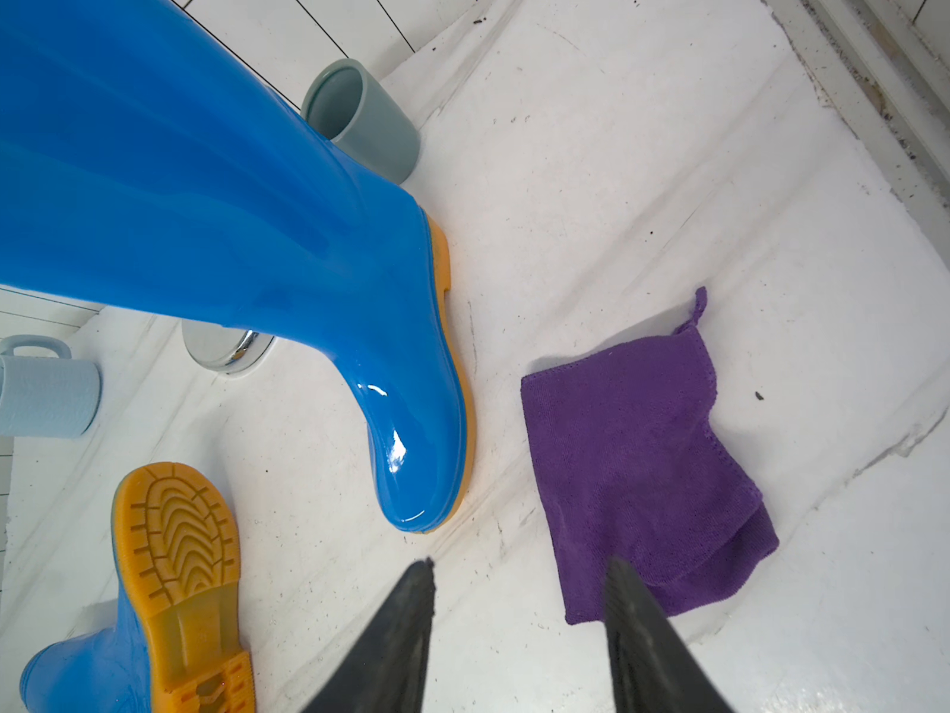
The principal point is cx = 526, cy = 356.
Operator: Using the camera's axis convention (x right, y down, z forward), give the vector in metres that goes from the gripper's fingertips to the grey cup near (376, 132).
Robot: (-0.118, -0.223, 0.235)
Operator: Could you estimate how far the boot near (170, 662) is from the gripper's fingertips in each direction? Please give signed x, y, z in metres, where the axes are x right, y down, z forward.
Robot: (-0.271, 0.172, 0.215)
